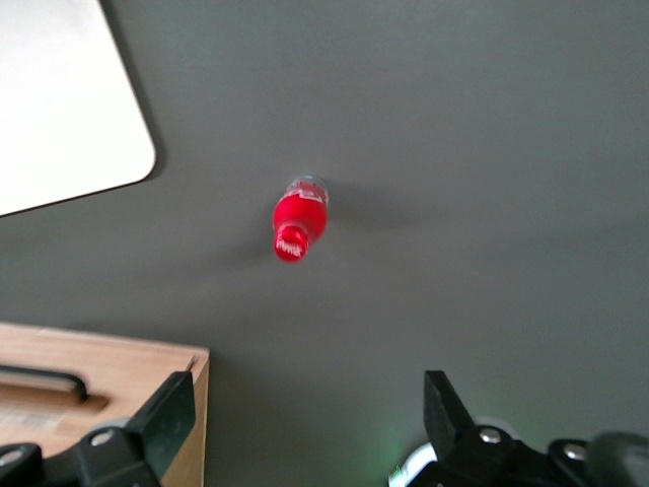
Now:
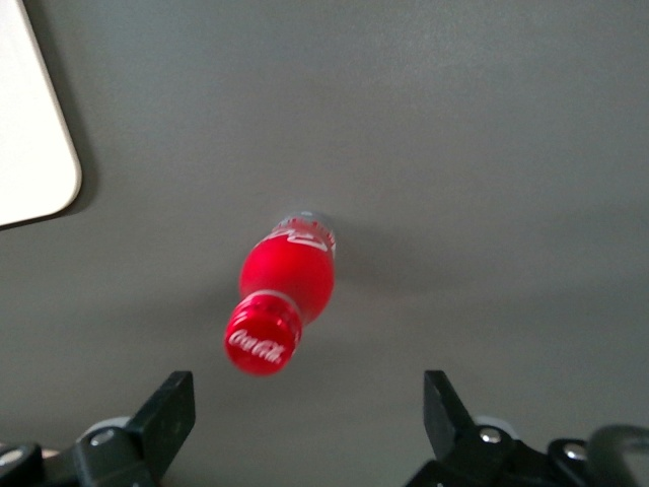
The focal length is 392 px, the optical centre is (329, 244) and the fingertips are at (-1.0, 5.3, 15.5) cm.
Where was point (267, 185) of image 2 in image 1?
[281, 158]
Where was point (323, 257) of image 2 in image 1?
[321, 207]
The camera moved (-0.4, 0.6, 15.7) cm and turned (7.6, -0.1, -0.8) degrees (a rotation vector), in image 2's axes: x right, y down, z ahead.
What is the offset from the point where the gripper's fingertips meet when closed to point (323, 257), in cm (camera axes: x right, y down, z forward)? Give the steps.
Same point in image 1: (321, 207)
Lens distortion: small
Corrected for the turn = (321, 207) rotated by (-7.6, 0.1, 0.8) degrees = (322, 259)
Shift in y = 259 - 257 = 2 px, too small to triangulate
Estimated depth ~ 21.3 cm
Right of the camera = (x - centre x) * depth / focal length = (323 - 329) * 21.3 / 392 = -0.3 cm
Down from the camera = (y - centre y) * depth / focal length = (257 - 244) * 21.3 / 392 = 0.7 cm
Offset = (right, down, depth) - fingertips = (-0.3, 0.7, 21.3) - (-1.0, 5.3, 15.5) = (0.7, -4.6, 5.8) cm
Between the fingers? no
